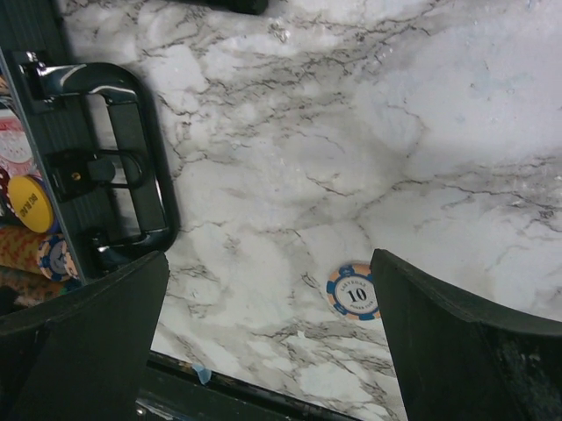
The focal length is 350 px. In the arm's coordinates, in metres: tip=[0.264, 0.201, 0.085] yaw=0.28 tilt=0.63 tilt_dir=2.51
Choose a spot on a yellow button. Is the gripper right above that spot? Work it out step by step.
Yellow button: pixel (30, 201)
Spot straight below the gripper: (321, 204)
Error right in the picture ≈ -0.224 m
Error up in the picture ≈ -0.017 m
Picture right, in the arm's axes = (cos(yaw), sin(yaw)) = (cos(0.28), sin(0.28)) = (0.961, 0.276)
Picture up, in the arm's axes = (-sin(yaw), cos(yaw)) = (-0.276, 0.961)
Move = error right × picture right + error up × picture up = -0.224 × (0.961, 0.276) + (-0.017) × (-0.276, 0.961) = (-0.211, -0.078) m
New position = tip + move = (0.264, 0.201) + (-0.211, -0.078) = (0.053, 0.123) m
Distance to move = √((-0.211)² + (-0.078)²) = 0.225 m
Lined up (within 0.02 m)? 0.225 ≥ 0.02, so no
